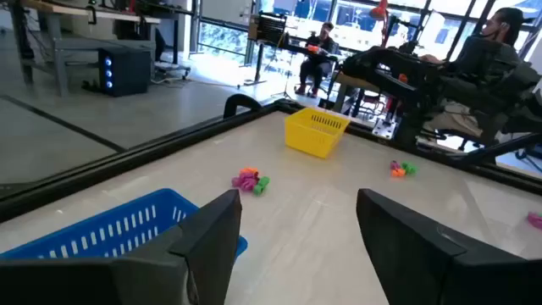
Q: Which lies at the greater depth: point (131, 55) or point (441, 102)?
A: point (131, 55)
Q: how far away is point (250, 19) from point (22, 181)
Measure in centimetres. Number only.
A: 302.5
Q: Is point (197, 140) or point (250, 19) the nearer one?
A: point (197, 140)
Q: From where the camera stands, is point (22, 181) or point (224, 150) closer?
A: point (224, 150)
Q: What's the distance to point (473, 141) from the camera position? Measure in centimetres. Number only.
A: 54.8
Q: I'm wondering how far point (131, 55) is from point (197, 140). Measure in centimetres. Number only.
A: 287.3
